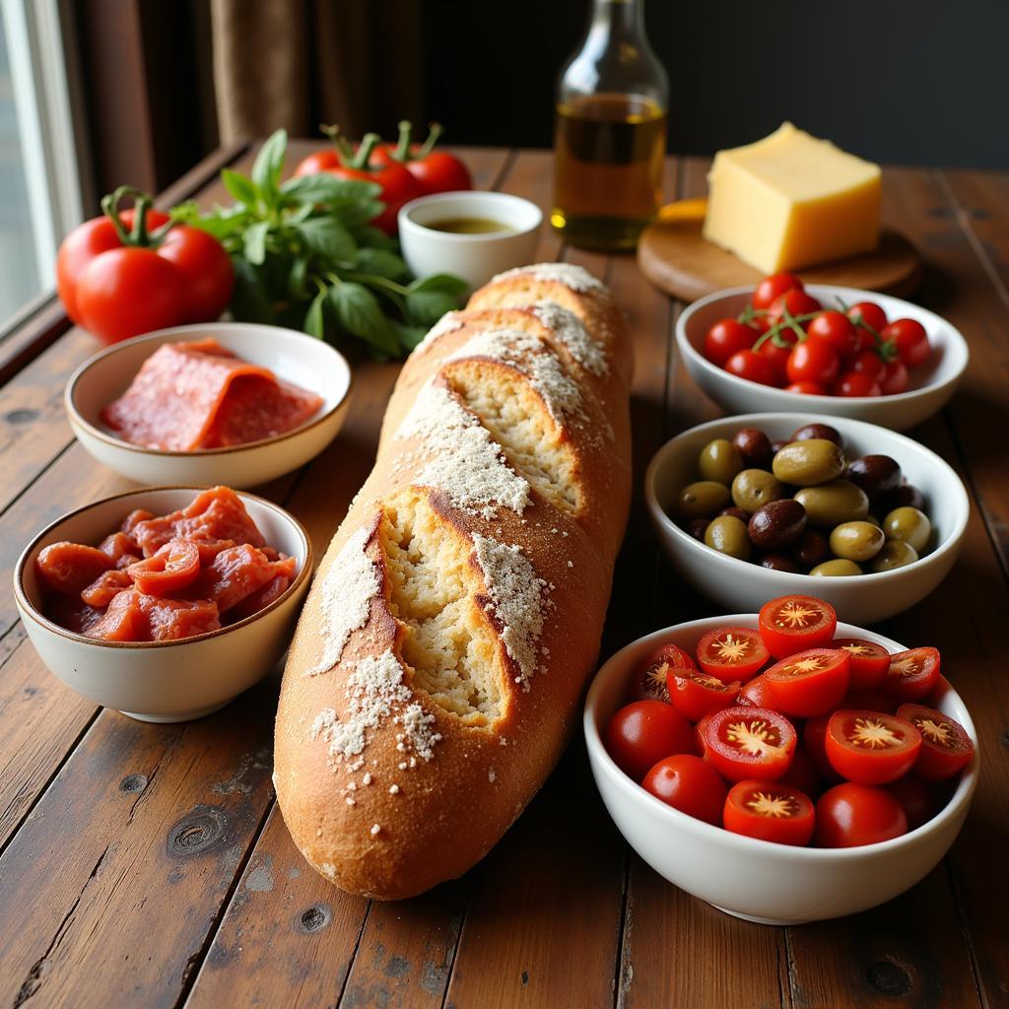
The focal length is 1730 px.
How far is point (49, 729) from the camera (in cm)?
77.5
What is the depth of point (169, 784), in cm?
74.5
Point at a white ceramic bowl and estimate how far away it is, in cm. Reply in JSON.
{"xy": [753, 858], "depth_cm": 64.5}
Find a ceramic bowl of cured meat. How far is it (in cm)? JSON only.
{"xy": [171, 625], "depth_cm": 73.7}
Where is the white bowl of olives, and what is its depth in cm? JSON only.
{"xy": [805, 513], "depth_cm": 82.8}
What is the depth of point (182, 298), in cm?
107.0
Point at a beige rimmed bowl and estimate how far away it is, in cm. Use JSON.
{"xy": [171, 661], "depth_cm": 73.1}
